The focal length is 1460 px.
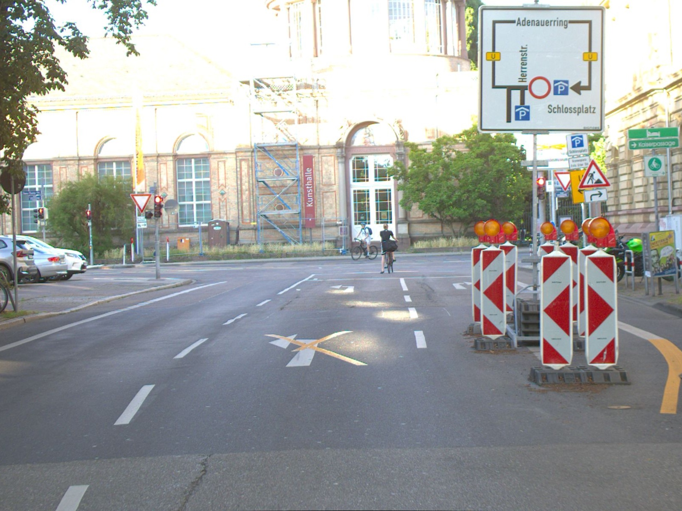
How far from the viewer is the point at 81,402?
13.5m

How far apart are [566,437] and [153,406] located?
413 centimetres

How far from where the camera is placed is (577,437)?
10379 millimetres

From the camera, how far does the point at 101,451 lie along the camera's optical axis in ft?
33.6

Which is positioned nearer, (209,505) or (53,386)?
(209,505)

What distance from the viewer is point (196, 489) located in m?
8.49

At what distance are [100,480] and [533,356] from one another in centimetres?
849

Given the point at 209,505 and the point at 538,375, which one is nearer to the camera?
the point at 209,505

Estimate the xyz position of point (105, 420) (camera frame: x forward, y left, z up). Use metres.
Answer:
(11.98, 1.93, -1.34)

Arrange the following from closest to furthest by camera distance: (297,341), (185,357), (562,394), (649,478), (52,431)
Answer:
(649,478), (52,431), (562,394), (185,357), (297,341)

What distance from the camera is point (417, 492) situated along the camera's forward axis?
27.6 feet

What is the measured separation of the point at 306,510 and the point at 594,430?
3.53 metres

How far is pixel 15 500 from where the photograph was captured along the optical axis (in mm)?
8381

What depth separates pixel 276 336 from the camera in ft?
66.7

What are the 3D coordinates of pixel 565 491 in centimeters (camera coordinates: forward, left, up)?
(827, -127, -133)

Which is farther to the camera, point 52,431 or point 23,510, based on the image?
point 52,431

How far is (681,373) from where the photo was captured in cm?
1450

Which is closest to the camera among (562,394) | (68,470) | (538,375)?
(68,470)

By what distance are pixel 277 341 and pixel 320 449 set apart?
978 cm

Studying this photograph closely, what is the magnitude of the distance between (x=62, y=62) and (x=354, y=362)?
14.4 metres

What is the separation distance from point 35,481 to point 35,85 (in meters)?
21.1

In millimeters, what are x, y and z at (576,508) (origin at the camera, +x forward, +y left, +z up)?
(7852, -1265, -1351)

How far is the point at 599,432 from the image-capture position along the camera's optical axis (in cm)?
1072
